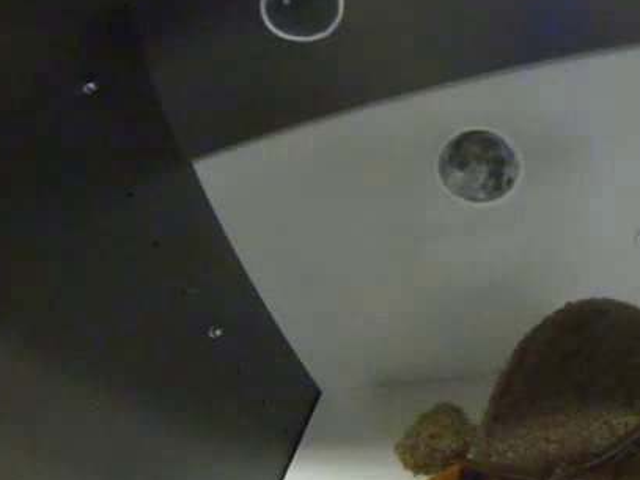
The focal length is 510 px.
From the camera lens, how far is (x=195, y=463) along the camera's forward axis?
23.2 centimetres

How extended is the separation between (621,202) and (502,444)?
0.16 meters

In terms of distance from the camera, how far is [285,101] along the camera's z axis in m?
0.24

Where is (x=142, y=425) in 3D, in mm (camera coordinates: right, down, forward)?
(-90, 95, 212)

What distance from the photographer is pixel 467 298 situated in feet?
0.88

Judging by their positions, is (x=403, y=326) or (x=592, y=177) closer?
(x=592, y=177)

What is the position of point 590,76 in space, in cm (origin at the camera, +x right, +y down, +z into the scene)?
(11.5, -8.4, 18.8)

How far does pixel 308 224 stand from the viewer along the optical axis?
27.7cm

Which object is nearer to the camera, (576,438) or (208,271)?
(576,438)

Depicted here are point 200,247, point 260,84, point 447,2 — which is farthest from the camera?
point 200,247

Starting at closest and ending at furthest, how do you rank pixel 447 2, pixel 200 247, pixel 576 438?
1. pixel 576 438
2. pixel 447 2
3. pixel 200 247

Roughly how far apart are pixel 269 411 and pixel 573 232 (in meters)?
0.22

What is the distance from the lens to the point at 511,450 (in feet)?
0.36

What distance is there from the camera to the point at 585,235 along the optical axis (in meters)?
0.23

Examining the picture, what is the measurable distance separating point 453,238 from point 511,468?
0.536ft

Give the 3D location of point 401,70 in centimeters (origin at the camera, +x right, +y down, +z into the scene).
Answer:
(3.4, -8.8, 21.7)

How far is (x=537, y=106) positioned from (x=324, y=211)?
0.12 meters

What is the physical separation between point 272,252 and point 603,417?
21.8 cm

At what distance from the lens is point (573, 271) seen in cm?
23.8

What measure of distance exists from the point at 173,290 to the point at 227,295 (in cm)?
4.4

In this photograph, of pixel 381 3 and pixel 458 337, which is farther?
pixel 458 337

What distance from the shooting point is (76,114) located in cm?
21.5

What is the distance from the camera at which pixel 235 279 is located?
303 millimetres
